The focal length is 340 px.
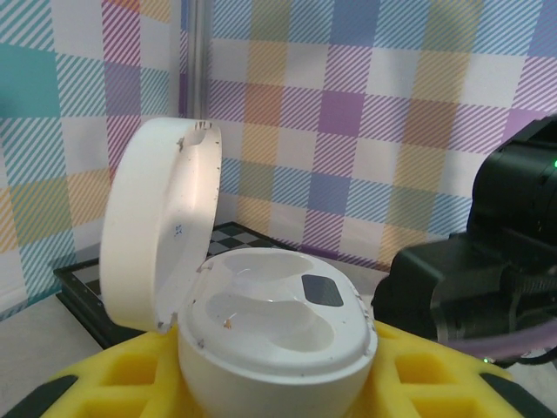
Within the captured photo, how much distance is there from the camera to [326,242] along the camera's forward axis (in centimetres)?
80.6

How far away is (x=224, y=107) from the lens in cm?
80.2

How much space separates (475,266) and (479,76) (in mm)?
587

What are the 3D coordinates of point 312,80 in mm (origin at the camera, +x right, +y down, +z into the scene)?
(83, -275, 723)

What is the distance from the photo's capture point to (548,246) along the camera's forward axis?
196 millimetres

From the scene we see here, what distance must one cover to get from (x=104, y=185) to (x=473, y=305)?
1.957 ft

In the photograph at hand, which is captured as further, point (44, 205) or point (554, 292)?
point (44, 205)

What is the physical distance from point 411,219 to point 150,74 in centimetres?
61.1

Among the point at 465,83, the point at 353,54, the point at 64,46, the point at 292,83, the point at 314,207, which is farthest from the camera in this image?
the point at 314,207

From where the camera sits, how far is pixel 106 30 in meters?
0.55

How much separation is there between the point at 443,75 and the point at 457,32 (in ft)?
0.24

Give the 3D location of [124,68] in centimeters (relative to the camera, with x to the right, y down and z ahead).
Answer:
(-26.4, -25.1, 60.1)

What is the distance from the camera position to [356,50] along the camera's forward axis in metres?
0.68

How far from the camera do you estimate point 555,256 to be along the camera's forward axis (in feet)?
0.65

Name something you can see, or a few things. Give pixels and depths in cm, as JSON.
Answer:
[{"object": "open charging case", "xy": [278, 344], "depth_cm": 5.8}]

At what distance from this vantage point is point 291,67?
0.73 metres

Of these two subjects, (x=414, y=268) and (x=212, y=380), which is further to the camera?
(x=414, y=268)

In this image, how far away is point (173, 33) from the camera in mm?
707
